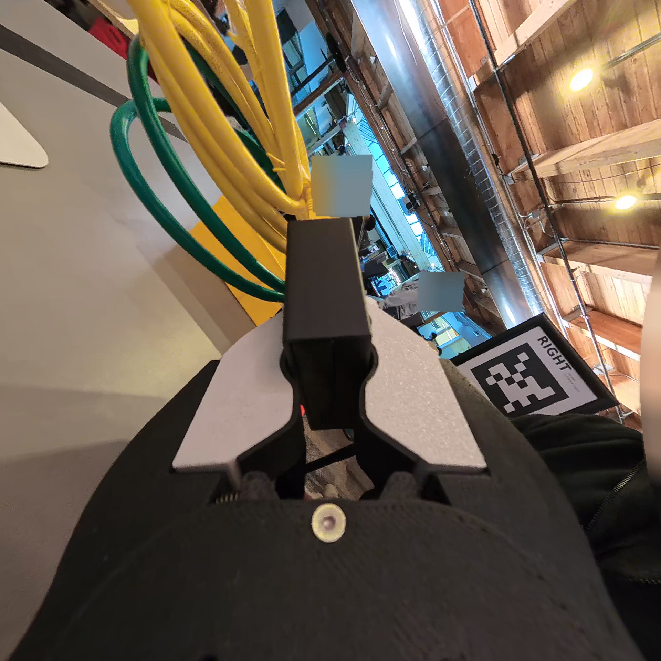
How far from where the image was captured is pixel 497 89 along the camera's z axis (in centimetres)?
334.3

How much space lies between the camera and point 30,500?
0.506 ft

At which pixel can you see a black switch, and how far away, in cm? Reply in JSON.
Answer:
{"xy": [322, 279], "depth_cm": 9.0}

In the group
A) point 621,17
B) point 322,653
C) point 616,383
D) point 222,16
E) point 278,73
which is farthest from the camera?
point 616,383

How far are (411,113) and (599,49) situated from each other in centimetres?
196.8

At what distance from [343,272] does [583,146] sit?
4.185 meters

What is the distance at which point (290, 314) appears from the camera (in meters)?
0.083

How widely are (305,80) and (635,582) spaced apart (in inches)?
225.14

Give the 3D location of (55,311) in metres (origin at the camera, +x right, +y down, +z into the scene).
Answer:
(-0.215, -0.015, 0.217)

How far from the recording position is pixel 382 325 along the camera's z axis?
0.109 metres

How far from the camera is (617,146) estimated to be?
2.295 metres

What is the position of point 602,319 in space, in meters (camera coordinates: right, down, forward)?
(4.000, -0.154, 4.071)

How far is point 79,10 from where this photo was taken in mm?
2301

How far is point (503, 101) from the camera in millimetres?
3387

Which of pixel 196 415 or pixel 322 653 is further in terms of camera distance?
pixel 196 415

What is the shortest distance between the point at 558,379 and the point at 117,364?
0.846 m

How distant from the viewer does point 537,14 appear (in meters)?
2.254

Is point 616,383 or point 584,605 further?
point 616,383
